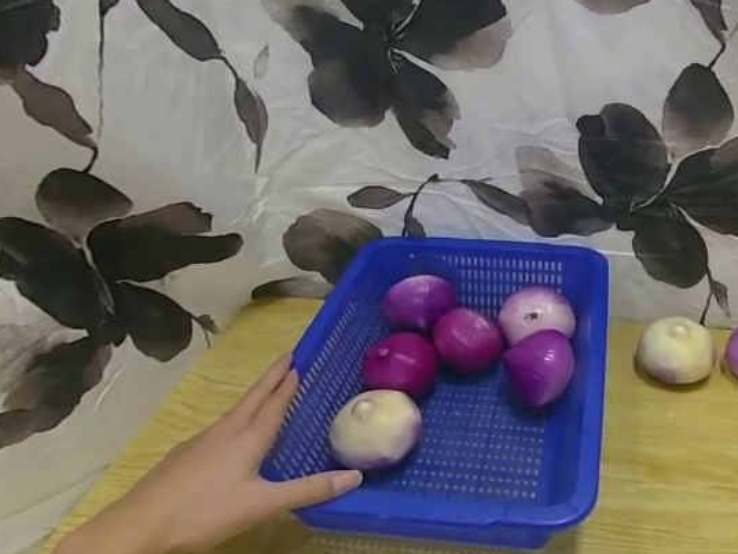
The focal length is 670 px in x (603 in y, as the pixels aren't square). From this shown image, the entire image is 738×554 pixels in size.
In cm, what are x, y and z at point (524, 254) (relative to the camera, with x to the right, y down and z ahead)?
(17.1, -2.5, 73.4)

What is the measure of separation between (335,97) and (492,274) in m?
0.271

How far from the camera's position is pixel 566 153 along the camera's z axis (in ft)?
2.040

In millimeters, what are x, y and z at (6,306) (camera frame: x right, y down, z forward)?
(-248, 20, 556)

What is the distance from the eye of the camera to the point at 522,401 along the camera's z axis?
0.625m

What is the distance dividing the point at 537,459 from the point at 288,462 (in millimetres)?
209

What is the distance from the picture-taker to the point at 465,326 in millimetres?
675

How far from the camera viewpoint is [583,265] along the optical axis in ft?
2.233

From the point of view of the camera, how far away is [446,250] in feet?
2.495

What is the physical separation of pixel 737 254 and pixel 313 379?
437 millimetres

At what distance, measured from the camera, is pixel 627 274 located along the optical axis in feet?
2.306

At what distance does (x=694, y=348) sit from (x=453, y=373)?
0.785 feet

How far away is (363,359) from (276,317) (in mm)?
201

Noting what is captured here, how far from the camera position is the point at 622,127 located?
0.583 meters

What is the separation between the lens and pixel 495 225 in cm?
71.2

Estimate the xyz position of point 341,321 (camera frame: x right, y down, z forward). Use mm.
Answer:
(-23, 47, 676)

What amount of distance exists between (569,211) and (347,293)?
9.55 inches

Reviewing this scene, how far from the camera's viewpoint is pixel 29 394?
59.0cm
